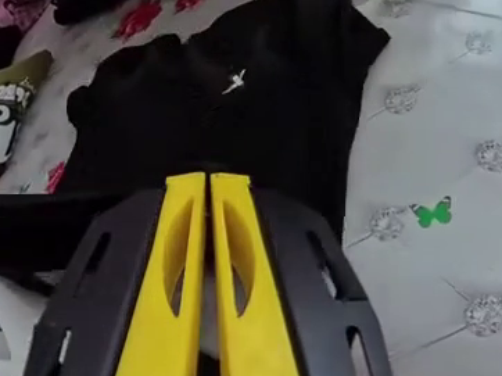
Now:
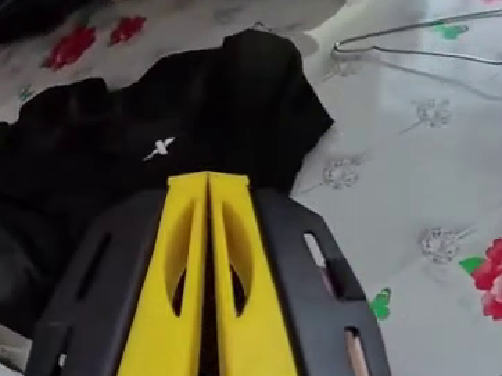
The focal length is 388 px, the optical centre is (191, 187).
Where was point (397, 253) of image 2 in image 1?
[455, 164]
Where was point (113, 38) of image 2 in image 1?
[178, 6]
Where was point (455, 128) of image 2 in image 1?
[501, 55]
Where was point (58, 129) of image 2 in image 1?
[136, 89]
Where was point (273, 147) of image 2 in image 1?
[338, 82]
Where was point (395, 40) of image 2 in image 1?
out of view
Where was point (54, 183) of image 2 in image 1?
[135, 135]
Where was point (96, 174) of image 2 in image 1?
[175, 122]
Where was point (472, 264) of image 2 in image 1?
out of view
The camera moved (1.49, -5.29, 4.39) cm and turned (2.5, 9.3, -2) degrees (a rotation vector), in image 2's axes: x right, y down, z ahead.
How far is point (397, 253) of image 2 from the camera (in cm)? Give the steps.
Same point in image 1: (455, 164)
Lens distortion: too large to triangulate
Depth by eye ≈ 29.2 cm
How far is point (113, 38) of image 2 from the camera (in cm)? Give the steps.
Same point in image 1: (178, 6)
Lens distortion: too large to triangulate
Depth by eye ≈ 68.9 cm
